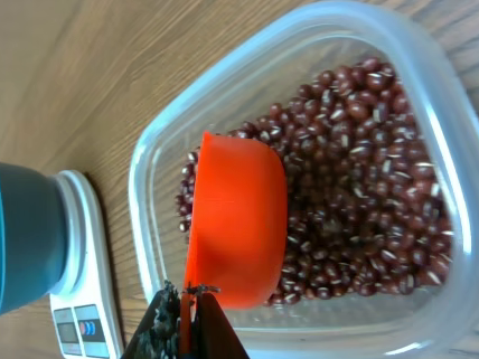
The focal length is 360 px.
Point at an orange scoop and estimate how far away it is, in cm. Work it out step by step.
Location: (238, 223)
Edges: (192, 217), (286, 227)
Span in pixels = sqrt((286 - 192)^2 + (227 - 217)^2) = 95 px
True span ≈ 3.3 cm
Depth = focal length * true span / span in pixels = 360 * 3.3 / 95 = 12.5 cm
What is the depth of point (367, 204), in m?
0.145
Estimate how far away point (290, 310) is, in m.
0.177
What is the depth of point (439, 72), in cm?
9.3
